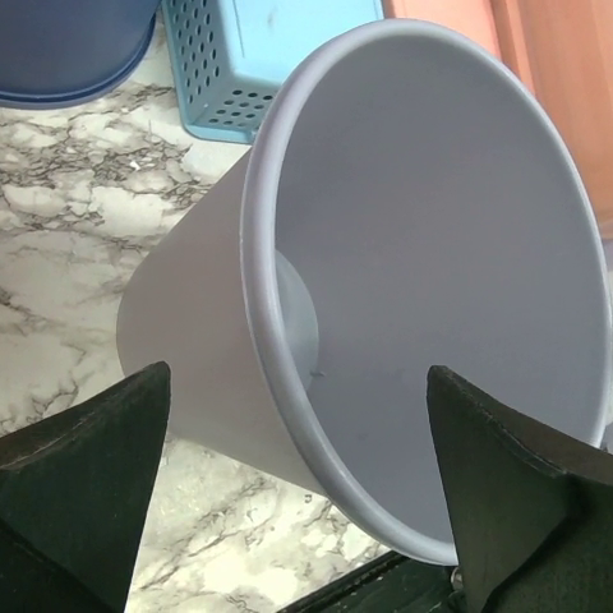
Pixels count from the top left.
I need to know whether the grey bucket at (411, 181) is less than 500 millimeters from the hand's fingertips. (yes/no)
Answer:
yes
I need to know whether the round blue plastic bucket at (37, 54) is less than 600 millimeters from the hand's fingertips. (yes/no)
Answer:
yes
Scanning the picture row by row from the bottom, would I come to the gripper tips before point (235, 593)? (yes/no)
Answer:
no
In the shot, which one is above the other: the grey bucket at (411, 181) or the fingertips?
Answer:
the grey bucket at (411, 181)
